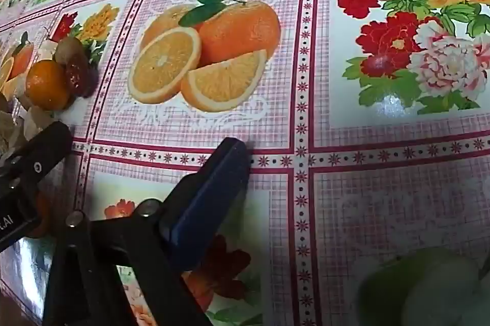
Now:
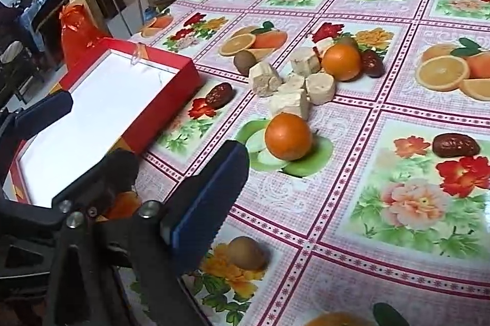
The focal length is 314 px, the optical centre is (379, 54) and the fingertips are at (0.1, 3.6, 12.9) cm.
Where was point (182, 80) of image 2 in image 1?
out of view
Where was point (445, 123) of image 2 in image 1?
[159, 168]
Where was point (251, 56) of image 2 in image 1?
out of view
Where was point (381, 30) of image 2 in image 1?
[109, 8]
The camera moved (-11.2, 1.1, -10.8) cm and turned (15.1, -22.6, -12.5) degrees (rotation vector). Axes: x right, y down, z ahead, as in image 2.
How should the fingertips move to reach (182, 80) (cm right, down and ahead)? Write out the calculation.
In image 1: out of view, so can't triangulate
Depth by eye ≈ 26.8 cm
Right of the camera ≈ -19.7 cm
Down from the camera ≈ 2.6 cm
From the fingertips = (right, down, depth) - fingertips = (-19.7, 2.6, 26.8) - (0.1, 3.6, 12.9) = (-19.8, -1.0, 13.9) cm
Would closing now pinch that exact spot? no
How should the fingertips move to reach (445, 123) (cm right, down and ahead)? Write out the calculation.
In image 1: (159, 168)
Lens distortion: too large to triangulate
Depth by eye ≈ 22.8 cm
Right of the camera = (x - centre x) · depth / focal length = (445 - 379) · 22.8 / 314 = 4.8 cm
Down from the camera = (y - centre y) · depth / focal length = (123 - 54) · 22.8 / 314 = 5.0 cm
From the fingertips = (right, down, depth) - fingertips = (4.8, 5.0, 22.8) - (0.1, 3.6, 12.9) = (4.7, 1.4, 9.9) cm
Would closing now pinch that exact spot? no
